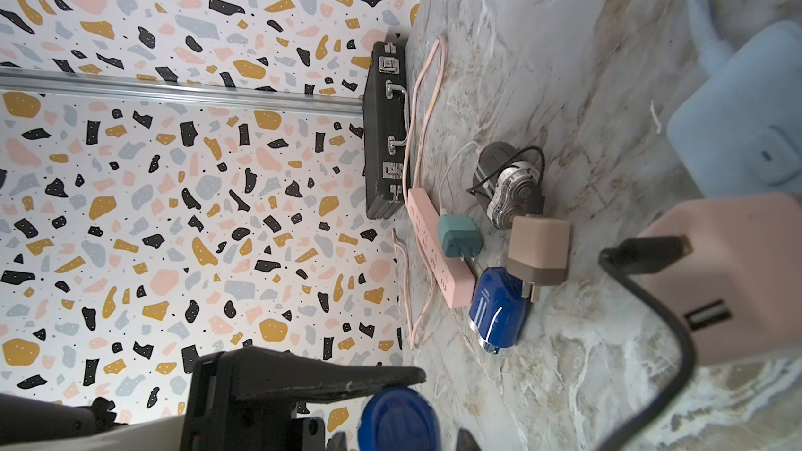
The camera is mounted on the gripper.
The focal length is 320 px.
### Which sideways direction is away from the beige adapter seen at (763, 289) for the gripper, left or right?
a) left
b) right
a) left

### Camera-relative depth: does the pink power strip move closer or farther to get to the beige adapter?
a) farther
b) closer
b) closer

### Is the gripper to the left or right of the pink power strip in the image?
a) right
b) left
b) left

